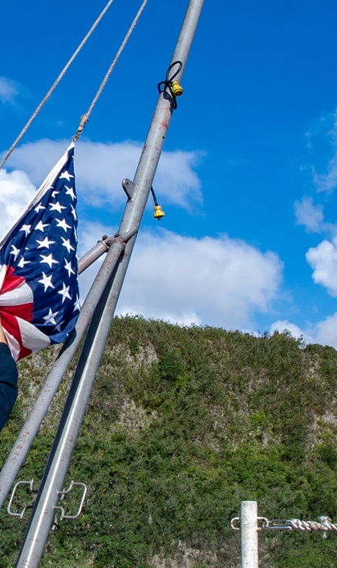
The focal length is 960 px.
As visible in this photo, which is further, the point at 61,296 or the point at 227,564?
the point at 227,564

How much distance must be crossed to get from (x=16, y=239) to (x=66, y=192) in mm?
495

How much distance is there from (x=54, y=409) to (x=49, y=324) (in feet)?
58.4

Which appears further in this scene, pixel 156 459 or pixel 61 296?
pixel 156 459

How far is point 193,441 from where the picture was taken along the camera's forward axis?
86.8 feet

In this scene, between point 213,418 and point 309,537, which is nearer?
point 309,537

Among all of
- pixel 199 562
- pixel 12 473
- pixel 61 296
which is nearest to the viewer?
pixel 12 473

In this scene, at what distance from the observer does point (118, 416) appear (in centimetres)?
2571

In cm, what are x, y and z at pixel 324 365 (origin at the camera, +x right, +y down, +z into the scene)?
(483, 251, 3078)

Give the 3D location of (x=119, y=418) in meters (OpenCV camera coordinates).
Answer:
(-1.31, 3.54, 25.72)

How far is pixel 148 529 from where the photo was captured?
19576 mm

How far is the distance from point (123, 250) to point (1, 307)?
2.71 ft

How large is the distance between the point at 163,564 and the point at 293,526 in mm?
15364

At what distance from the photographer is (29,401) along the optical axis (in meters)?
24.1

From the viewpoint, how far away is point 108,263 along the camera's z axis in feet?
18.9

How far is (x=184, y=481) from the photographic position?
21.7m

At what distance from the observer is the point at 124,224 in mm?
5933

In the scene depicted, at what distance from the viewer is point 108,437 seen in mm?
23832

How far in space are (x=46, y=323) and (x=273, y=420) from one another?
77.7 ft

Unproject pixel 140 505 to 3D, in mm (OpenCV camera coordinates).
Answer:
(-606, 4460, 19867)

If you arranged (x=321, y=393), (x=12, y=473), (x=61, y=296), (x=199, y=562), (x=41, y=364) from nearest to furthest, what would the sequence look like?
1. (x=12, y=473)
2. (x=61, y=296)
3. (x=199, y=562)
4. (x=41, y=364)
5. (x=321, y=393)

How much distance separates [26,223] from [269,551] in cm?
1652

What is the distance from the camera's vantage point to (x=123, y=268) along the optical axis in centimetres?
593
